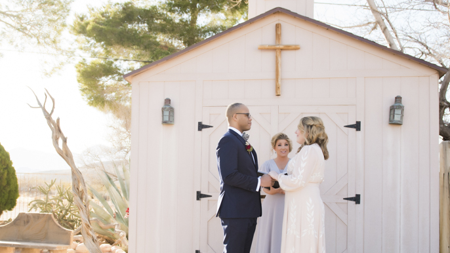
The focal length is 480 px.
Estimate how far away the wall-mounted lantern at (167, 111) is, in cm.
662.5
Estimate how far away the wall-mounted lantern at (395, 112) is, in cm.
609.8
